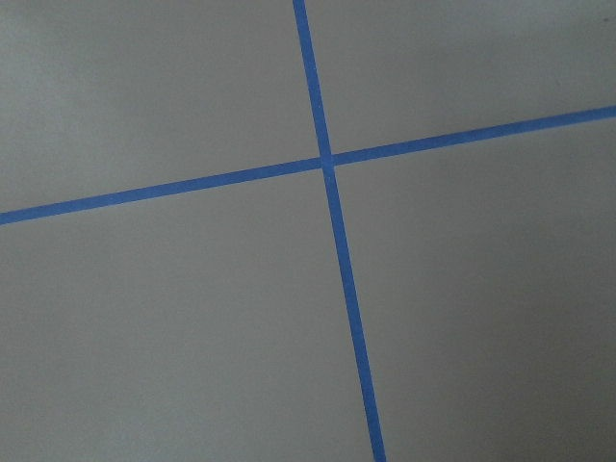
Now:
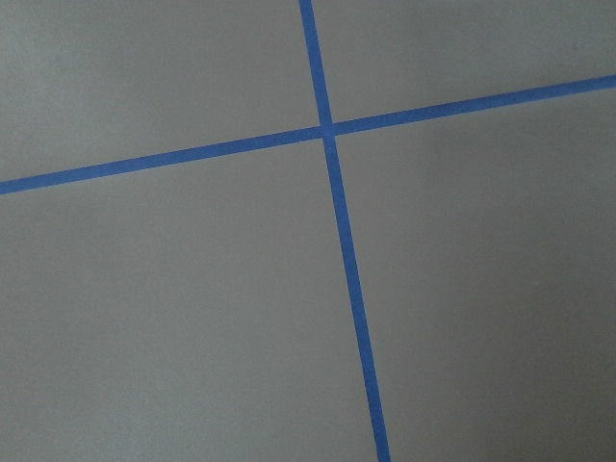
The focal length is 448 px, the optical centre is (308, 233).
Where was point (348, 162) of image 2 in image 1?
[346, 190]
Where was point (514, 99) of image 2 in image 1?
[500, 131]
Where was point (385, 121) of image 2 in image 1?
[380, 152]
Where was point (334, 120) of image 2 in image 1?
[333, 152]
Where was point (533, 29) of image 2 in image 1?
[517, 67]
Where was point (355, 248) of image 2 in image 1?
[353, 271]
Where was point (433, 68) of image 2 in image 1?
[424, 103]
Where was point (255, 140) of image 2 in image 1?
[259, 170]
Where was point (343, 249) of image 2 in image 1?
[341, 272]
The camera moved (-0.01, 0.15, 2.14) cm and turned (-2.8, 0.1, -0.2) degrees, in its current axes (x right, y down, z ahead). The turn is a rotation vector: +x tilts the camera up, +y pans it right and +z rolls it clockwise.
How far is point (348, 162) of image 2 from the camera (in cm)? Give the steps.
Same point in image 1: (346, 190)
Lens distortion: small
Without the rotation = (346, 190) rotated by (2.8, -0.1, 0.2) degrees = (346, 168)
Disparity in y = 168 − 162 = 6 px, too small to triangulate
Estimated depth ≈ 35.5 cm
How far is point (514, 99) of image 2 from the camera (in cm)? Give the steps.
Same point in image 1: (500, 131)
Lens distortion: small
Without the rotation = (500, 131) rotated by (2.8, -0.1, 0.2) degrees = (502, 108)
Disparity in x = 502 − 514 = -12 px
Pixels from centre = 502 − 308 = 194 px
Depth = (focal length × move right − pixels from centre × move ahead) ÷ disparity = (448 × (-0.01) − 194 × 2.14) ÷ (-12) = (-4.48 − 415.16) ÷ (-12) = -419.64 ÷ (-12) = 35.0 cm
